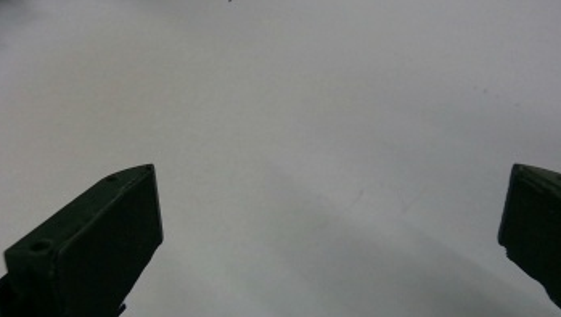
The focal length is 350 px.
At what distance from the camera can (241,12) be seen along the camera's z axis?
0.833ft

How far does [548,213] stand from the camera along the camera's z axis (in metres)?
0.072

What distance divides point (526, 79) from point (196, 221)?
0.543ft

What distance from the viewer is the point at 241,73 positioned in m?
0.211

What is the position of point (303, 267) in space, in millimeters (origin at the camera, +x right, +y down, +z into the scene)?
(9, 41, 132)

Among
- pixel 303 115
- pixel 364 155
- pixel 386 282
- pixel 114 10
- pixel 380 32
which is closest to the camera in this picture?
pixel 386 282

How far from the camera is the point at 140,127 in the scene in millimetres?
203

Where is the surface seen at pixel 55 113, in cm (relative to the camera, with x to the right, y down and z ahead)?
(-14.6, -2.9, 23.2)

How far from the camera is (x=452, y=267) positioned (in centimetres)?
11.8

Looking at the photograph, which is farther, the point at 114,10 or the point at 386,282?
the point at 114,10

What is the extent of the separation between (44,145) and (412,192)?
21.1cm

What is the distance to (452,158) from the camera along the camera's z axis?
5.62 inches

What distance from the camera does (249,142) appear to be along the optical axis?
0.177 meters

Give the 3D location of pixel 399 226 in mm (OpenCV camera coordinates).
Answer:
(45, 26, 132)

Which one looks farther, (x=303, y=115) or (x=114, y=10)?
(x=114, y=10)

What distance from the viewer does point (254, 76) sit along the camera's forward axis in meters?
0.206

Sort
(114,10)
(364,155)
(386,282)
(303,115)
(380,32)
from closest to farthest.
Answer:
(386,282)
(364,155)
(303,115)
(380,32)
(114,10)

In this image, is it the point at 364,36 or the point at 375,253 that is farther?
the point at 364,36

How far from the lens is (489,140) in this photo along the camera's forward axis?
0.470 feet

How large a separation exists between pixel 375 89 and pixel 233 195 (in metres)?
0.089

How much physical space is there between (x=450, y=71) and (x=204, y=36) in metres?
0.164

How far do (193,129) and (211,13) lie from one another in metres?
0.117
